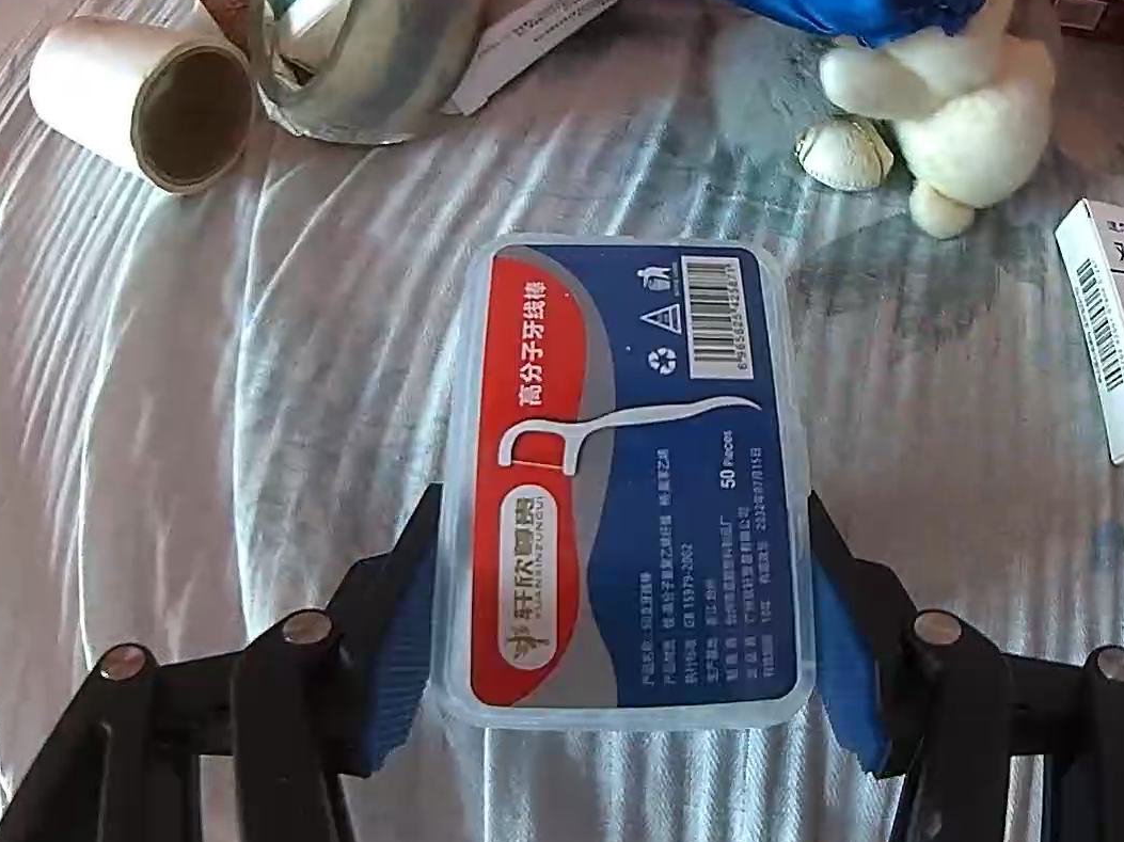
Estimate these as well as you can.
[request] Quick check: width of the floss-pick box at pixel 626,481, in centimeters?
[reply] Something like 5.3 cm.
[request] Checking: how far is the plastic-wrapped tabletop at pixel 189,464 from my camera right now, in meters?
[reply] Close to 0.124 m.
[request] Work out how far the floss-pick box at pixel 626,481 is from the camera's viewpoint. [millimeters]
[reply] The camera is 88 mm from the floss-pick box at pixel 626,481.
